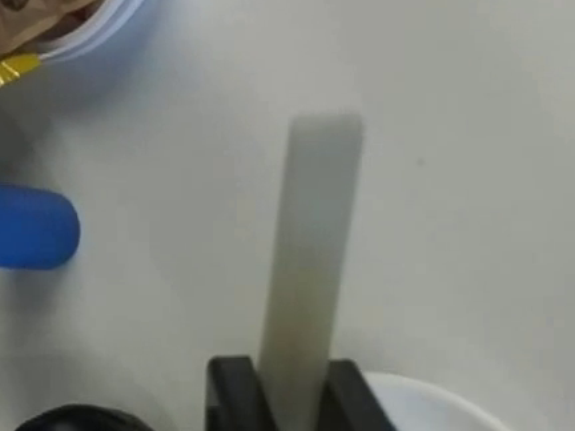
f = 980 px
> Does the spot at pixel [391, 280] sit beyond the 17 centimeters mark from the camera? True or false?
True.
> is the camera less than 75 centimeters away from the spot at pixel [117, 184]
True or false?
True.
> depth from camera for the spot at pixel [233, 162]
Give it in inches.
Approximately 13.2 inches.
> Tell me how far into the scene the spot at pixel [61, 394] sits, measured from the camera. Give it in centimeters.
The spot at pixel [61, 394] sits about 35.1 centimeters away.
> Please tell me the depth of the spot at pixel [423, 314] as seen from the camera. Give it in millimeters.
Its depth is about 309 millimeters.
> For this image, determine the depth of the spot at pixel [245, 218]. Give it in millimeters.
Around 332 millimeters.
